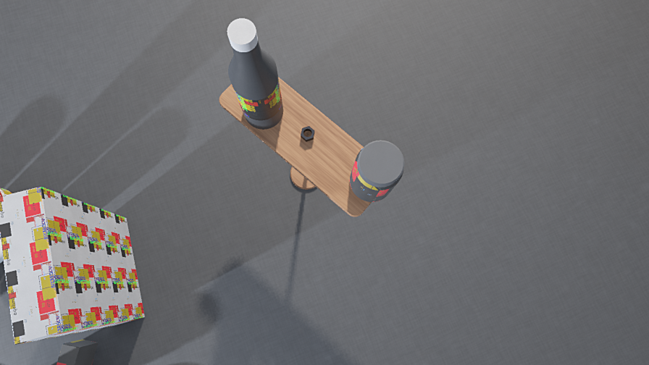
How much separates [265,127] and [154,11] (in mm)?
506

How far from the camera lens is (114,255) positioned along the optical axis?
0.83 metres

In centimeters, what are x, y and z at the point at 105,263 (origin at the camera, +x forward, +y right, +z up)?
(78.1, -35.6, -13.1)

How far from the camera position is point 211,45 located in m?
1.01

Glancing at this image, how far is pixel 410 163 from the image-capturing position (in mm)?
970

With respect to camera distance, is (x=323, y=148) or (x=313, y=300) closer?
(x=323, y=148)

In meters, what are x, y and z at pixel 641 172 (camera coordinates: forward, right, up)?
(0.978, 0.645, 0.020)

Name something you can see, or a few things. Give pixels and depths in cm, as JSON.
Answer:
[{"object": "bottle", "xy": [254, 77], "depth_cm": 56.5}, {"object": "nut", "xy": [304, 130], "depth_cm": 71.6}, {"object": "box", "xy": [65, 266], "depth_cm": 65.0}, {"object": "jar", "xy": [377, 171], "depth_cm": 59.7}]

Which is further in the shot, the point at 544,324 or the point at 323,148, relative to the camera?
the point at 544,324

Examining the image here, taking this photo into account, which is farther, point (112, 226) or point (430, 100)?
point (430, 100)

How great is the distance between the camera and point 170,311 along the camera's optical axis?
89.8cm

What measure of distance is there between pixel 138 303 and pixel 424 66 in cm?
73.6

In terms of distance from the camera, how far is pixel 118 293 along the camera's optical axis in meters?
0.80

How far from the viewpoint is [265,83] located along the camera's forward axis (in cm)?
58.1

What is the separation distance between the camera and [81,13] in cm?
102.4

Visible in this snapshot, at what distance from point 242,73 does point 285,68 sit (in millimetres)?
461

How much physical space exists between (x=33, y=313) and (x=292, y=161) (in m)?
0.39

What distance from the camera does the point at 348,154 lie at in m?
0.72
